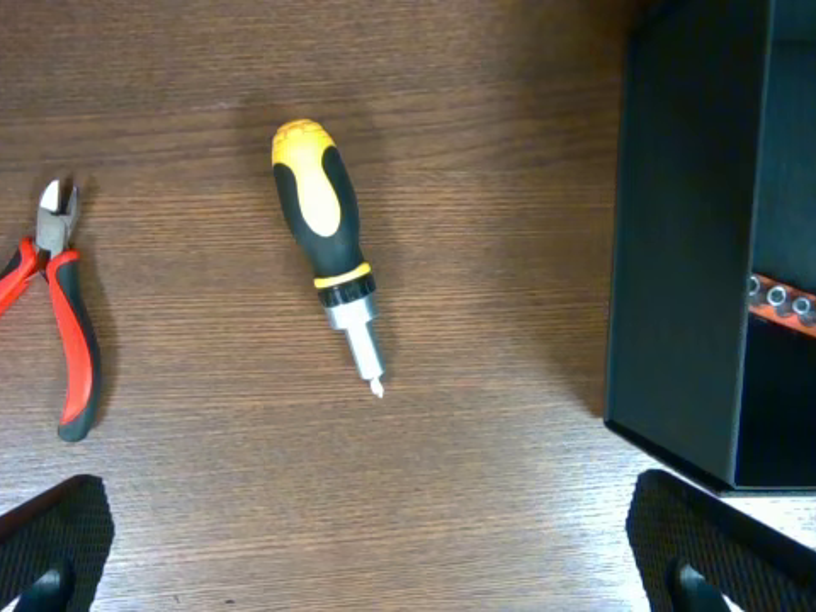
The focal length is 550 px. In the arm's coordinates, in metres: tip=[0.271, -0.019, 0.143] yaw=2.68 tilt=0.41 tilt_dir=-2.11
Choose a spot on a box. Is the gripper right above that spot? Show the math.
Box: at (767, 425)
Spot straight below the gripper: (360, 368)
Offset right in the picture ~ 0.188 m
Offset up in the picture ~ -0.026 m
Picture right, in the arm's axes = (cos(yaw), sin(yaw)) = (cos(2.68), sin(2.68)) = (-0.895, 0.445)
Picture up, in the arm's axes = (-sin(yaw), cos(yaw)) = (-0.445, -0.895)
Move = offset right * picture right + offset up * picture up = 0.188 * (-0.895, 0.445) + (-0.026) * (-0.445, -0.895) = (-0.157, 0.107) m
Target = tip + move = (0.271, -0.019) + (-0.157, 0.107) = (0.114, 0.088) m
Distance to move = sqrt((-0.157)**2 + 0.107**2) = 0.190 m
Lined up (within 0.02 m)? 0.190 >= 0.02, so no
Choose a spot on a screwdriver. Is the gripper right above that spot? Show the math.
Screwdriver: at (317, 196)
Spot straight below the gripper: (360, 368)
Offset right in the picture ~ -0.018 m
Offset up in the picture ~ 0.070 m
Picture right, in the arm's axes = (cos(yaw), sin(yaw)) = (cos(2.68), sin(2.68)) = (-0.895, 0.445)
Picture up, in the arm's axes = (-sin(yaw), cos(yaw)) = (-0.445, -0.895)
Move = offset right * picture right + offset up * picture up = -0.018 * (-0.895, 0.445) + 0.070 * (-0.445, -0.895) = (-0.015, -0.071) m
Target = tip + move = (0.271, -0.019) + (-0.015, -0.071) = (0.256, -0.090) m
Distance to move = sqrt((-0.015)**2 + (-0.071)**2) = 0.073 m
Lined up (within 0.02 m)? 0.073 >= 0.02, so no
